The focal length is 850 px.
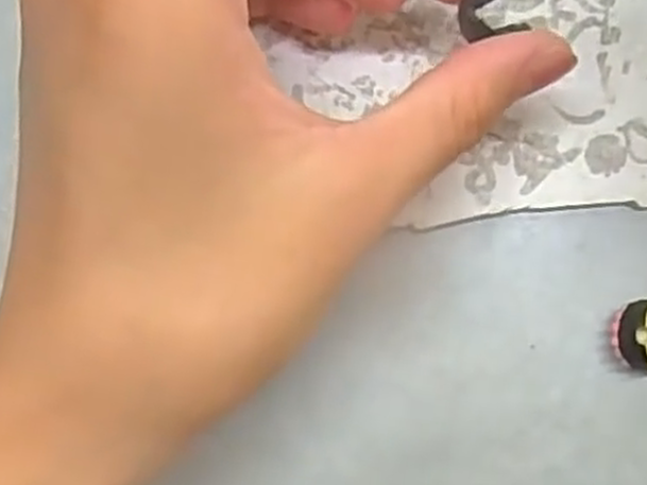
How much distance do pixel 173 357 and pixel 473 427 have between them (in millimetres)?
83

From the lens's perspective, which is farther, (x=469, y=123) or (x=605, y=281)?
(x=605, y=281)

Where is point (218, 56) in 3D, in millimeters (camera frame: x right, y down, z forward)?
(-16, -29, 137)

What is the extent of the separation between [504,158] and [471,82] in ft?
0.133

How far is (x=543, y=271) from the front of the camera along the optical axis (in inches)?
7.85

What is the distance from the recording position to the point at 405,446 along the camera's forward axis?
198 mm

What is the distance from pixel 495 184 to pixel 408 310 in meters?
0.036

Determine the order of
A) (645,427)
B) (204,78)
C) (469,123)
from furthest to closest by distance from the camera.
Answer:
(645,427) > (469,123) > (204,78)

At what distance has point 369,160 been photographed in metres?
0.155

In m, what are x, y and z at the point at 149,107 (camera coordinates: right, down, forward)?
(-0.026, -0.020, 0.135)

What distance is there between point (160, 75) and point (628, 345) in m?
0.118

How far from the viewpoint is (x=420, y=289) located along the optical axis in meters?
0.199

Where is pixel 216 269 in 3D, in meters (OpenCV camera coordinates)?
(-0.017, 0.005, 0.144)

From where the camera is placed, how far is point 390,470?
0.649 feet

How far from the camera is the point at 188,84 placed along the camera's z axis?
13.6 cm

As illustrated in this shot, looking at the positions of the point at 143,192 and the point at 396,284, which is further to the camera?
the point at 396,284

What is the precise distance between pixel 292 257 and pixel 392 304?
55mm

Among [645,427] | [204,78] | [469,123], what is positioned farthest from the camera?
[645,427]

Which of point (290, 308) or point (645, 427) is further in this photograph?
point (645, 427)

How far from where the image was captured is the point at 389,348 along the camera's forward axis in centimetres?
19.9

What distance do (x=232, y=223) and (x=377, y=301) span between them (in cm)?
6.4

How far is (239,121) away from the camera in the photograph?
14.2 centimetres

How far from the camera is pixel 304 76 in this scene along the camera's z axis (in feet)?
0.668
